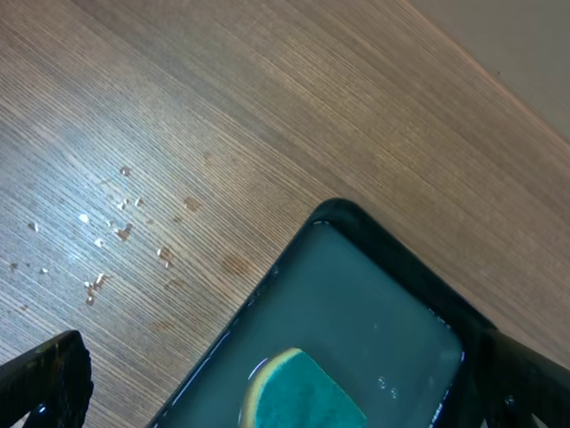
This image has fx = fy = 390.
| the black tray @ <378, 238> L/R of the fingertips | right |
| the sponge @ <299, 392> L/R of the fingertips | right |
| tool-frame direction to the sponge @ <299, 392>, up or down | down |
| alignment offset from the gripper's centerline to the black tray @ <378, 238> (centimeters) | 7.6 to the right and 7.9 down |
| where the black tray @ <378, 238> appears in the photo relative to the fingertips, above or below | above |
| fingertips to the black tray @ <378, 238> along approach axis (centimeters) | 19.6 |
